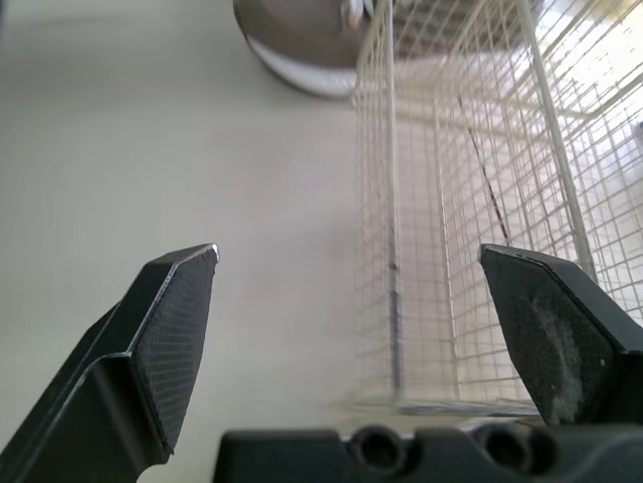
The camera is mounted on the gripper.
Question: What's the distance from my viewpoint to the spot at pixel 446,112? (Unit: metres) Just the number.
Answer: 0.352

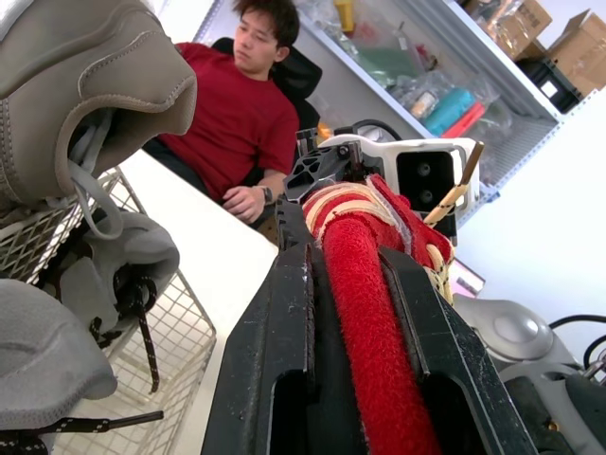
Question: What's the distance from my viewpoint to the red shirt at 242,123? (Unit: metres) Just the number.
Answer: 1.130

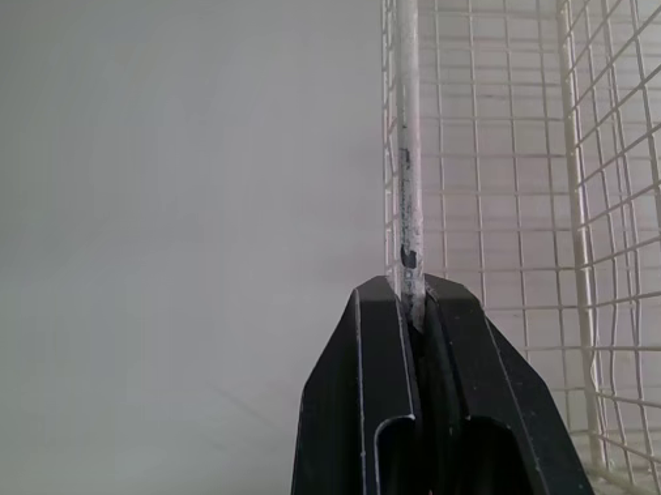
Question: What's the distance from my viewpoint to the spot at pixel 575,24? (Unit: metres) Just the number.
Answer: 0.204

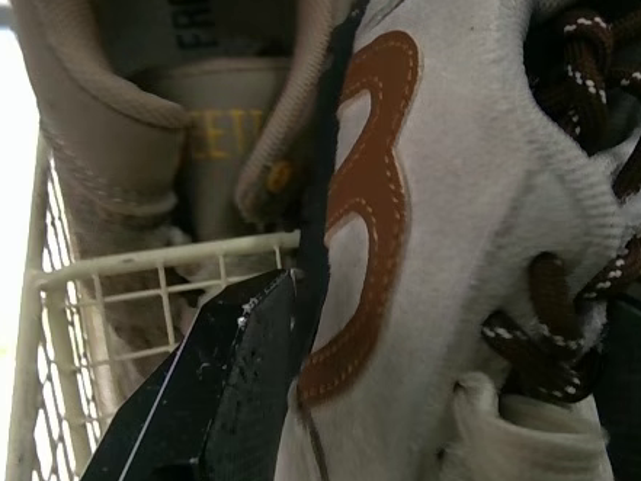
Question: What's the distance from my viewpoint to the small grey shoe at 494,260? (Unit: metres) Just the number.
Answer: 0.074

